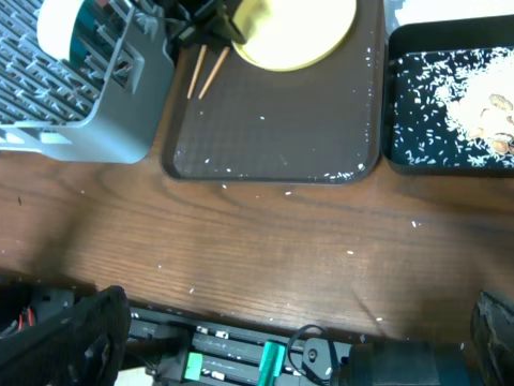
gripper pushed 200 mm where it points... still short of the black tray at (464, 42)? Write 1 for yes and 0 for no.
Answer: 1
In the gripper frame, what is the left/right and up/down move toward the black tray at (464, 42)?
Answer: 199 mm right; 62 mm up
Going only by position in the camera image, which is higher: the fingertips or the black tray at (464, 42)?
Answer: the black tray at (464, 42)
